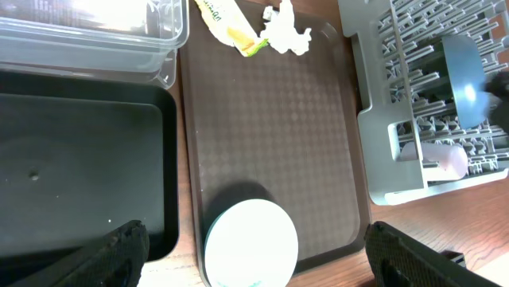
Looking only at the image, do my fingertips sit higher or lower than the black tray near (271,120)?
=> Lower.
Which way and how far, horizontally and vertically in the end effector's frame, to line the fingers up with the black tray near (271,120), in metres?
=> Right by 0.022 metres, down by 0.069 metres.
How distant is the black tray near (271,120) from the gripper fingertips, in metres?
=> About 0.305 metres.
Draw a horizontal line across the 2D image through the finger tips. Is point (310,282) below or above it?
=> Below.
